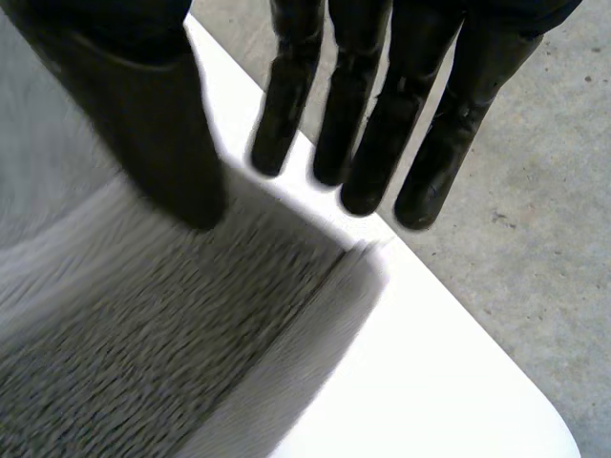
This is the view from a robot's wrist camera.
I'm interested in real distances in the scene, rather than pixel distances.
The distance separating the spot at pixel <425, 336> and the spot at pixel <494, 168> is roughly eight inches.
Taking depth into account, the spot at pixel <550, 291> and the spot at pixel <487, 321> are three inches apart.
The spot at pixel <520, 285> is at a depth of eighteen inches.
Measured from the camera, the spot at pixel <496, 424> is fifteen inches away.
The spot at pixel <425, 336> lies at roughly sixteen inches from the camera.
